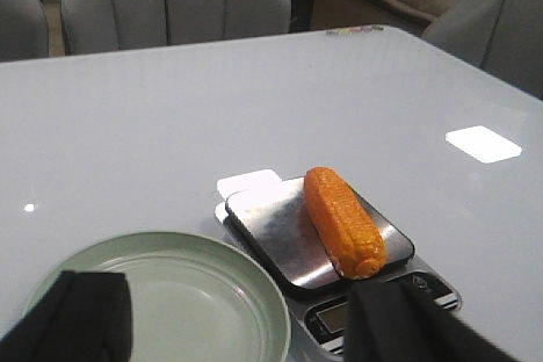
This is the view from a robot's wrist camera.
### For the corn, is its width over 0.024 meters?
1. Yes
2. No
1.

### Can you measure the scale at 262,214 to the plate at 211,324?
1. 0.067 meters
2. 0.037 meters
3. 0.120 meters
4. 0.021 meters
3.

